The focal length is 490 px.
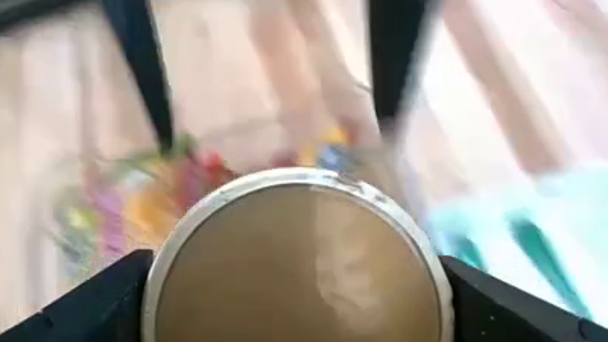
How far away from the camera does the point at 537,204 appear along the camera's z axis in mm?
379

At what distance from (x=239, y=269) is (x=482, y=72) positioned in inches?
16.70

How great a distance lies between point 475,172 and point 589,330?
368 mm

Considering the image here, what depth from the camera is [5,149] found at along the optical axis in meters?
0.473

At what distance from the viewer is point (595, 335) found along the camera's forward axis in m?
0.073

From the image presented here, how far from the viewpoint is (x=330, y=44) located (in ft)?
1.618

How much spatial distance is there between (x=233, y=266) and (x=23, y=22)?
576mm

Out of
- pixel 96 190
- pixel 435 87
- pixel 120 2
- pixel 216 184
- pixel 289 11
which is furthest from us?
pixel 289 11

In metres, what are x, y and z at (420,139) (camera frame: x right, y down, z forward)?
(0.099, -0.027, 0.444)

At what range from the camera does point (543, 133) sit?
1.435 feet

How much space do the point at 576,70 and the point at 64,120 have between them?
0.480 meters

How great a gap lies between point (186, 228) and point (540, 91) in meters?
0.432

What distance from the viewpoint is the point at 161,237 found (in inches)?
11.67

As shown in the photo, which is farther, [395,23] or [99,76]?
[99,76]

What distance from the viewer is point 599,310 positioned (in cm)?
36.9

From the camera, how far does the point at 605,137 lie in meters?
0.432

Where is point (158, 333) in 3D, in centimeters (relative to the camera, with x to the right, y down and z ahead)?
(-2.7, 3.1, 9.0)

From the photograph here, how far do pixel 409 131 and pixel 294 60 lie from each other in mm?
132

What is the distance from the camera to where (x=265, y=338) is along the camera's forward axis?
0.304ft

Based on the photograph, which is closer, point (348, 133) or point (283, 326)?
point (283, 326)

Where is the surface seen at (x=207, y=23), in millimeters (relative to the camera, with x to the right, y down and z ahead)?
(-102, -154, 517)

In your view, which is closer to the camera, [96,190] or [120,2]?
[120,2]

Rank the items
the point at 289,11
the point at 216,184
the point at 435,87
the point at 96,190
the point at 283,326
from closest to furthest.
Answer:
the point at 283,326 < the point at 96,190 < the point at 216,184 < the point at 435,87 < the point at 289,11
